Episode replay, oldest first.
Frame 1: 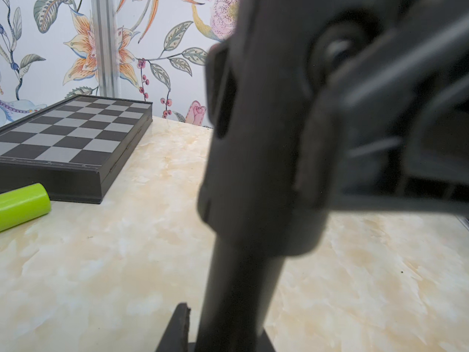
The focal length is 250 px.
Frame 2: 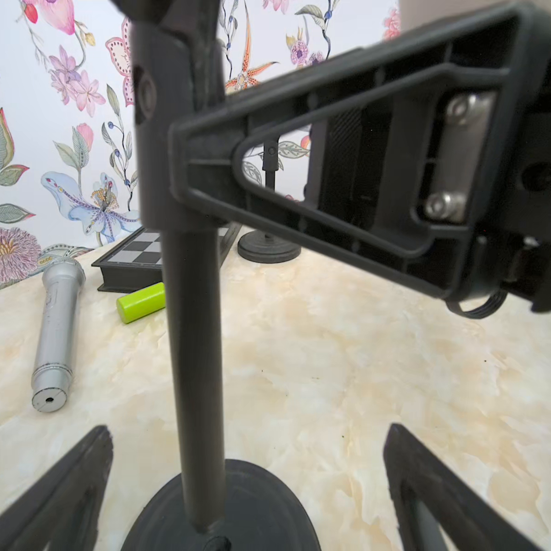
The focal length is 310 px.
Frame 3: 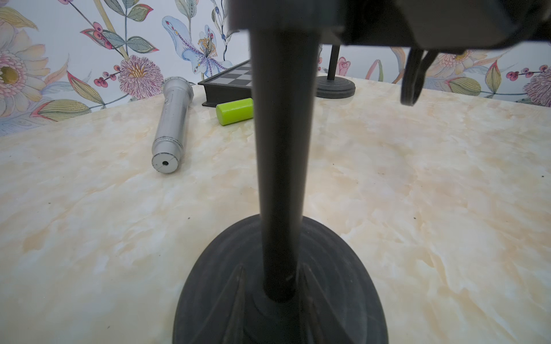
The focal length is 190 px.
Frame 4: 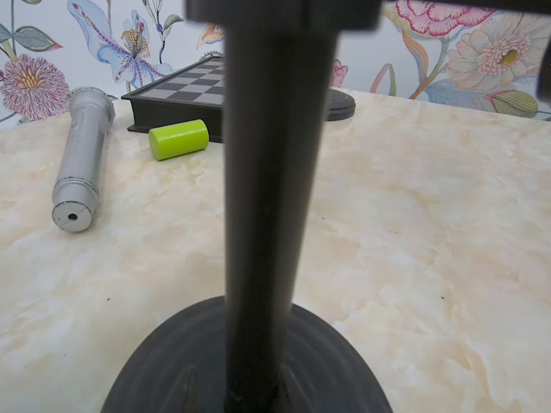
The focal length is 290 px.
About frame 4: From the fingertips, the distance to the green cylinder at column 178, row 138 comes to 25.2 centimetres.
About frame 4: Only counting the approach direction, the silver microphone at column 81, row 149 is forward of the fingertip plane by 19.0 centimetres.
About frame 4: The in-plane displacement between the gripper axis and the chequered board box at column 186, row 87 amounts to 6.9 centimetres left and 6.4 centimetres up.
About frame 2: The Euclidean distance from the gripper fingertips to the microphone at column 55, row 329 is 29.5 centimetres.
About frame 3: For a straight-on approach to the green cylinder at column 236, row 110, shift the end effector 5.7 centimetres left and 2.6 centimetres up.
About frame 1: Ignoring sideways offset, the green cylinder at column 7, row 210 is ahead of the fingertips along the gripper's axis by 12.1 centimetres.
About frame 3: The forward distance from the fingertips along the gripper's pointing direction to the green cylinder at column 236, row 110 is 24.4 centimetres.
